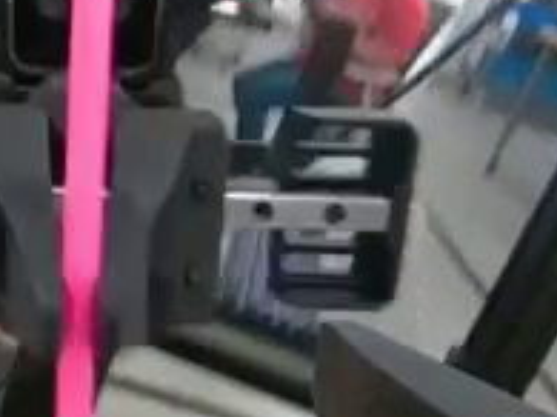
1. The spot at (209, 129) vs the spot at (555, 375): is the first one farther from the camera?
No
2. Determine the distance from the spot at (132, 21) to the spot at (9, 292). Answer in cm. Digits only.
9.5
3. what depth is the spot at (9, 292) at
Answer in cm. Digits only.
20.5
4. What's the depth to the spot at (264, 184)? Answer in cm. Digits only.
26.7
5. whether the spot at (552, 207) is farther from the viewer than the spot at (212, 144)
Yes
